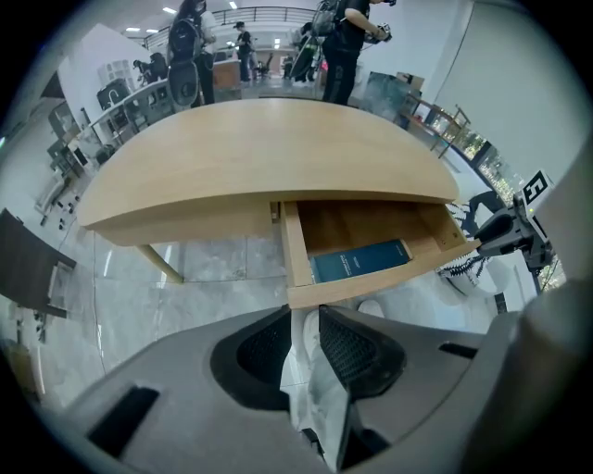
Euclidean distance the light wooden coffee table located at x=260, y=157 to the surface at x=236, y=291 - 478 mm
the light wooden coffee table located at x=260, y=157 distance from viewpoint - 152 mm
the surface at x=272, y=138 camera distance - 182 mm
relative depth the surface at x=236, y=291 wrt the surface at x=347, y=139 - 263 mm
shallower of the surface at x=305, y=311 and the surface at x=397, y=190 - The surface at x=397, y=190
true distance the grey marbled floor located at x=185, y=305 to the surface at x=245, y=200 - 564 mm
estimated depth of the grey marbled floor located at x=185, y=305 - 413 mm
